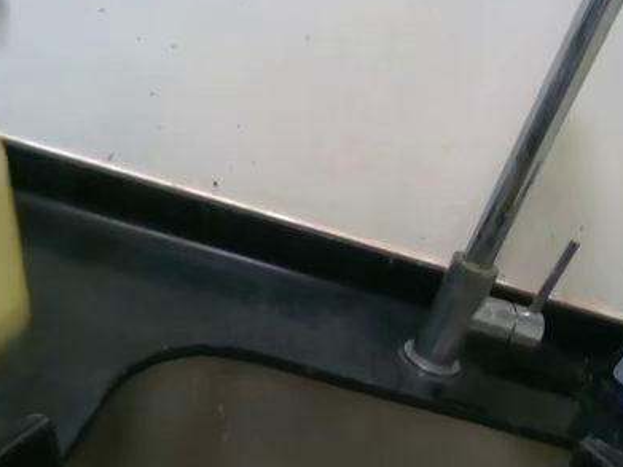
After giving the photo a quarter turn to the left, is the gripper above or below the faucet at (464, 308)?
below

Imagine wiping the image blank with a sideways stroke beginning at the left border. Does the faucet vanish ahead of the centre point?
no

